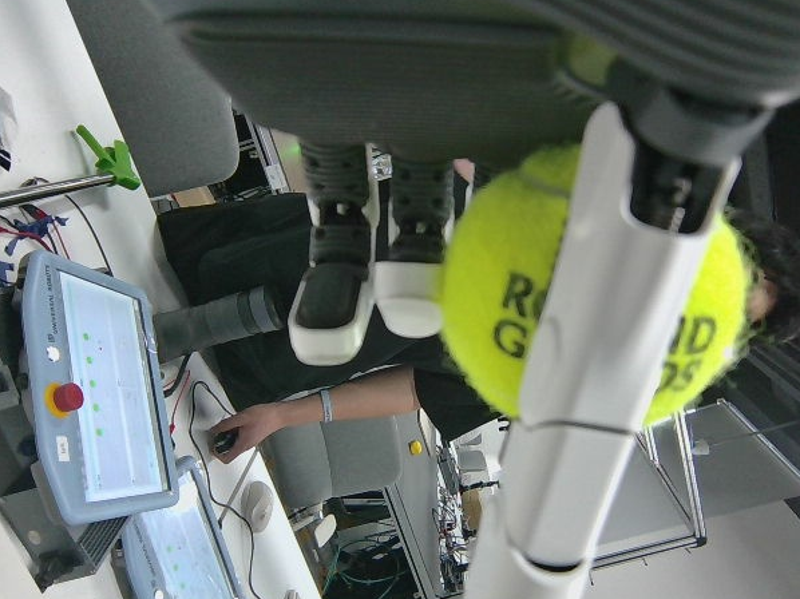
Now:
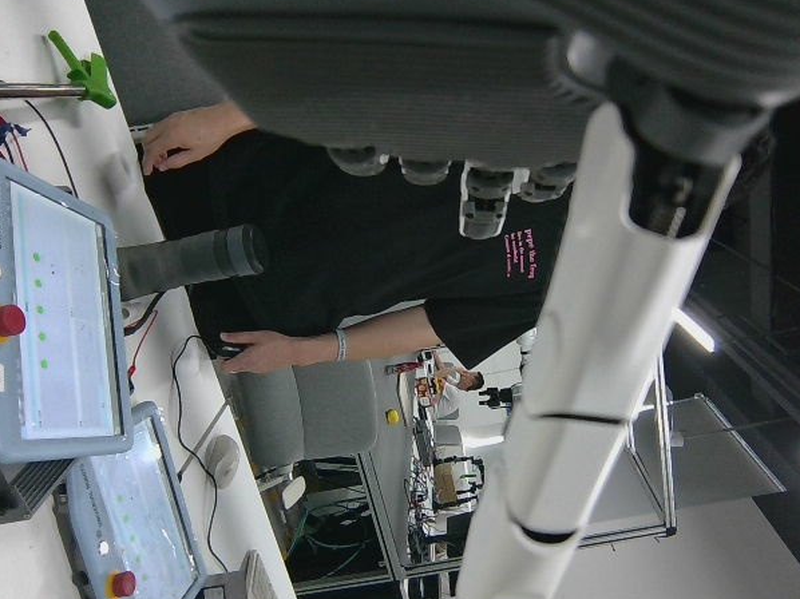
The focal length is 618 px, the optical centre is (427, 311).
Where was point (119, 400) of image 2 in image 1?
[165, 458]
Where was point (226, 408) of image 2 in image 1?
[257, 454]
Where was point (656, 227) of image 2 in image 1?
on the gripper
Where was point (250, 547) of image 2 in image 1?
[289, 587]
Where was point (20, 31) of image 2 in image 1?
[52, 130]
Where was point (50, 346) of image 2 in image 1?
[103, 416]
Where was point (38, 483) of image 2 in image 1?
[100, 540]
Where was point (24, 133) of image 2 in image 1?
[63, 222]
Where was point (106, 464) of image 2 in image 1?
[155, 518]
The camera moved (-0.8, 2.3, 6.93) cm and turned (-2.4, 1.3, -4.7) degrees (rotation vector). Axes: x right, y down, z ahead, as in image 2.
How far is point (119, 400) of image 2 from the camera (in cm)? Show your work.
Match in image 1: (165, 458)
Lens distortion: small
Without the rotation = (165, 458) rotated by (2.4, -1.3, 4.7) degrees = (140, 410)
Shift in x = 140 − 119 = 21 px
Pixels from centre = 140 − 427 = -287 px
Depth = (focal length × move right − pixels from centre × move ahead) / shift = (618 × (-0.8) − (-287) × 6.93) / 21 = (-494.4 − (-1988.91)) / 21 = 1494.51 / 21 = 71.2 cm
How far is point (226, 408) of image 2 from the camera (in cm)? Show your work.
Match in image 1: (257, 454)
Lens distortion: small
Without the rotation = (257, 454) rotated by (2.4, -1.3, 4.7) degrees = (233, 413)
Shift in x = 233 − 226 = 7 px, too small to triangulate
Estimated depth ≈ 123.7 cm
